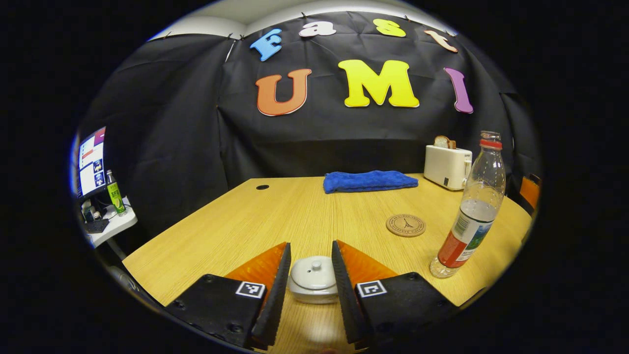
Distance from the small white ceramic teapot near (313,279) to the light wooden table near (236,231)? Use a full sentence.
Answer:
In the real scene, the light wooden table near (236,231) and the small white ceramic teapot near (313,279) are separated by 23.7 centimetres, point to point.
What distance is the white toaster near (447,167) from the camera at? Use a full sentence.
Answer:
The depth of the white toaster near (447,167) is 37.5 centimetres.
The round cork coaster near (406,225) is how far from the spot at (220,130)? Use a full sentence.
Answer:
The direct distance between the spot at (220,130) and the round cork coaster near (406,225) works out to 95.3 centimetres.
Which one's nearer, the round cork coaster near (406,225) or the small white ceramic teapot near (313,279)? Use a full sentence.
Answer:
The round cork coaster near (406,225) and the small white ceramic teapot near (313,279) differ in depth, and the closer of them is the small white ceramic teapot.
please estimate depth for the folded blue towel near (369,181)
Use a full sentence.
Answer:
The camera's distance to the folded blue towel near (369,181) comes out to 49.0 centimetres.
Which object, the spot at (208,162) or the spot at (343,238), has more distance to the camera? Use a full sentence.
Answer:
From the camera's viewpoint, the farther of the spot at (208,162) and the spot at (343,238) is the spot at (208,162).
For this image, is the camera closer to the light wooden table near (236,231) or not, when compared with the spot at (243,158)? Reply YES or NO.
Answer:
YES
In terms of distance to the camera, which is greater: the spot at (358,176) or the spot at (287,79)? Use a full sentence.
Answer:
In terms of distance to the camera, between the spot at (358,176) and the spot at (287,79) the larger belongs to the spot at (287,79).
